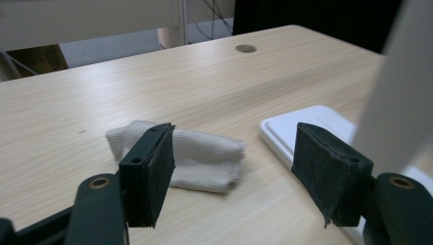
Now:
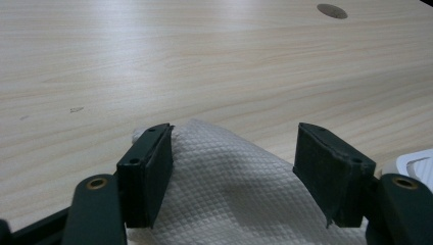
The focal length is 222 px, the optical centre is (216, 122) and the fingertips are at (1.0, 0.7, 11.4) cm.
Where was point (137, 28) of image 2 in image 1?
[113, 83]
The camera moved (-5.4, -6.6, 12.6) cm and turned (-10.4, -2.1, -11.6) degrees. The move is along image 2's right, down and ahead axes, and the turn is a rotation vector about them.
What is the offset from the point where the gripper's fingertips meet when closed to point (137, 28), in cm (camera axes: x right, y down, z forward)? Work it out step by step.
In image 1: (113, 83)
Lens distortion: small
With the camera's turn undone = (113, 83) rotated by (10.4, 2.1, 11.6) degrees = (131, 20)
Disparity in y = 20 - 28 = -8 px, too small to triangulate
Estimated depth: about 24.7 cm
Right of the camera = (x - centre x) * depth / focal length = (137 - 216) * 24.7 / 222 = -8.8 cm
Down from the camera = (y - centre y) * depth / focal length = (28 - 122) * 24.7 / 222 = -10.5 cm
From the fingertips = (right, down, depth) - fingertips = (-8.8, -10.5, 24.7) - (1.0, 0.7, 11.4) = (-9.8, -11.2, 13.3) cm
Between the fingers? no
